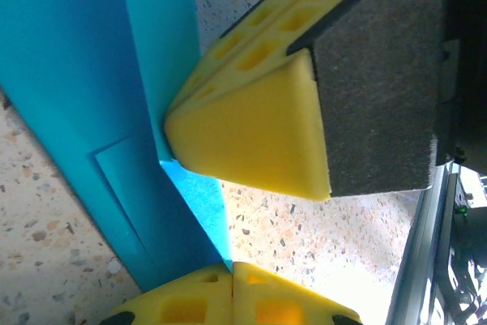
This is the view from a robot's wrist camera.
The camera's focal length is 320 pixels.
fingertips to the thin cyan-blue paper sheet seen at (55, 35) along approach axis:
1.9 centimeters
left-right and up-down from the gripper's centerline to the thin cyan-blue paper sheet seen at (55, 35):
left 4.6 centimeters, up 6.6 centimeters
